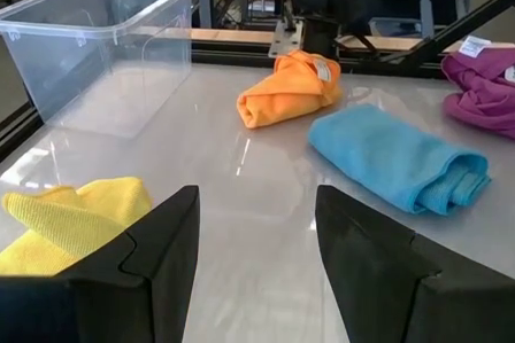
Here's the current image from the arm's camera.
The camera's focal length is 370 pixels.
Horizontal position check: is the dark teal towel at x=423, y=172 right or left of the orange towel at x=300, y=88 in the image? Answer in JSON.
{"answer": "right"}
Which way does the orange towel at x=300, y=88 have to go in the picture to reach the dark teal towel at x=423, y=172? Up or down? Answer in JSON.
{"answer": "down"}
